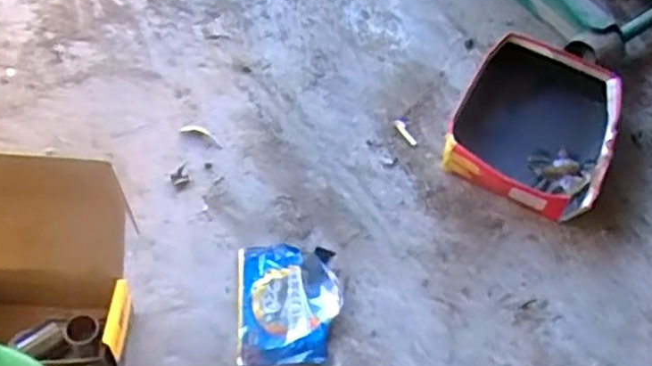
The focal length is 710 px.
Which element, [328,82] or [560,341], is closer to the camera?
[560,341]

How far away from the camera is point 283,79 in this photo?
2.802 feet

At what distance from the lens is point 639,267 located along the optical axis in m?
0.751

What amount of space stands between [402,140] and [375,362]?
0.267 metres

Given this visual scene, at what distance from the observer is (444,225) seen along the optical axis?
76.1cm

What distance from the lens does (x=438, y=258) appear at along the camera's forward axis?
74.0cm

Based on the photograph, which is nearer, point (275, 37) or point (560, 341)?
point (560, 341)

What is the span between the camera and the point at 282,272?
70.2 centimetres

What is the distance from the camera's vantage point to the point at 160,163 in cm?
76.8

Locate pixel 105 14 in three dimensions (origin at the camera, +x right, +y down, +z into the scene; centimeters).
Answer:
(-27.2, -20.8, 88.2)

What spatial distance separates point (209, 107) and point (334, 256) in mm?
245

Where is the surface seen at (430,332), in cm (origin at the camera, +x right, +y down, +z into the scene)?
(10.2, 14.6, 69.6)

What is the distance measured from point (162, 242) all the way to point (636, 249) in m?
0.499

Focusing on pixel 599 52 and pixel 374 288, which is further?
pixel 599 52

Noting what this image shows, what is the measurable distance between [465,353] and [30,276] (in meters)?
0.406

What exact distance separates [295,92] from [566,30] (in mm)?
368

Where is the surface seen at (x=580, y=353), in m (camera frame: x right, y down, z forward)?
(0.246, 0.166, 0.690)

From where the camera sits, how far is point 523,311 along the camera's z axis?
714 mm

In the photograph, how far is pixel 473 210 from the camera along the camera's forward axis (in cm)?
77.4

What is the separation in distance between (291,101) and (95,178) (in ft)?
0.997

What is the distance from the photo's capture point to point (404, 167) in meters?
0.796
